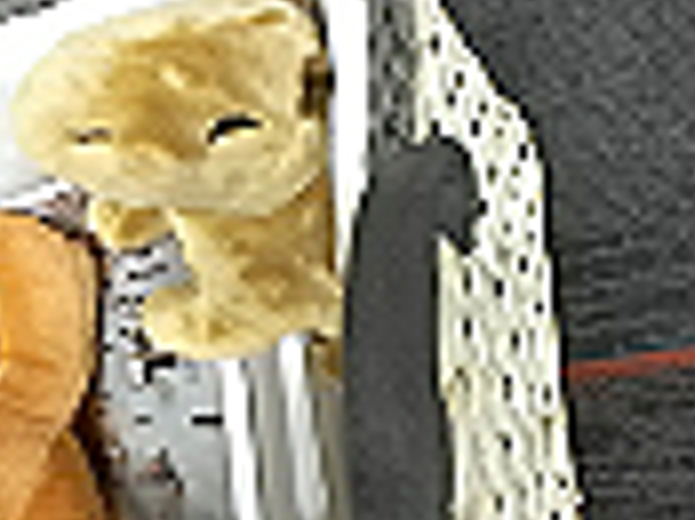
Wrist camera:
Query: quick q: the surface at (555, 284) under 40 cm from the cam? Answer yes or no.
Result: yes
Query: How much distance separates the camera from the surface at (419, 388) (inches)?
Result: 4.2
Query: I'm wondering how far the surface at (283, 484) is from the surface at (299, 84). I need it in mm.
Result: 154
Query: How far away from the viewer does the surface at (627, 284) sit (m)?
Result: 0.292
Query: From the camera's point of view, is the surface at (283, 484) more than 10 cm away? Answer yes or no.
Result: yes
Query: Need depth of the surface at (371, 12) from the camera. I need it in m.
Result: 0.170
